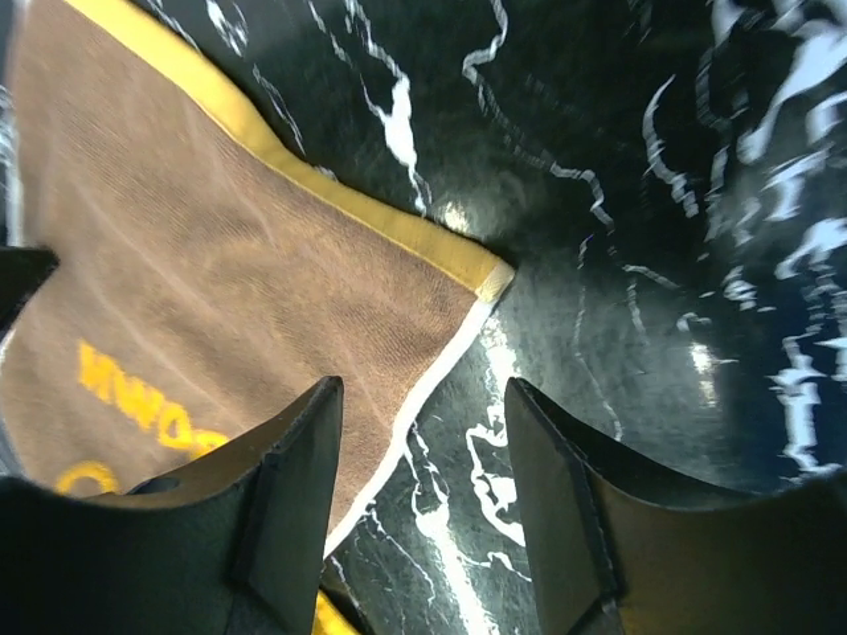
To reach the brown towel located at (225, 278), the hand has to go left.
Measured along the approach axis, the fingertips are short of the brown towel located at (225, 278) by 90 mm.
